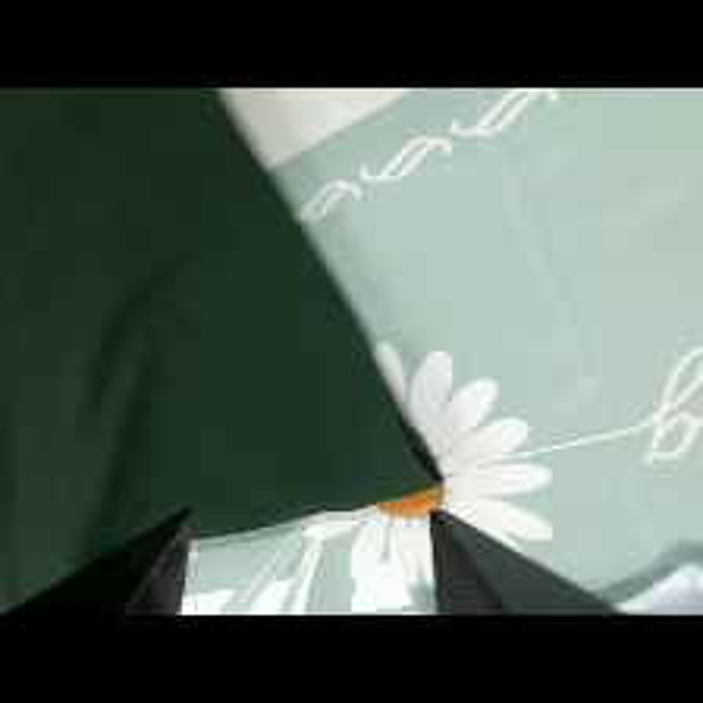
Q: From where this photo was taken, how far away is the spot at pixel (384, 418)?
A: Around 11.4 inches.
Q: Work out how far the spot at pixel (224, 491) is from the camera's viewpoint.
A: Depth: 13.6 inches.
Q: Roughly how far is the spot at pixel (384, 418) from the spot at pixel (224, 491) in the actual scene?
A: roughly 3.8 inches
Q: I need the actual distance from the spot at pixel (32, 491) to the spot at pixel (516, 472), not the on-screen one.
A: About 9.9 inches.
Q: What distance is there between the spot at pixel (695, 400) and the spot at pixel (92, 390)?
A: ~10.1 inches
Q: please estimate depth for the spot at pixel (428, 569)
A: Depth: 12.4 inches.
Q: Going by depth from the camera, is the spot at pixel (32, 491) the nearer one relative to the spot at pixel (516, 472)? Yes or no?
A: No
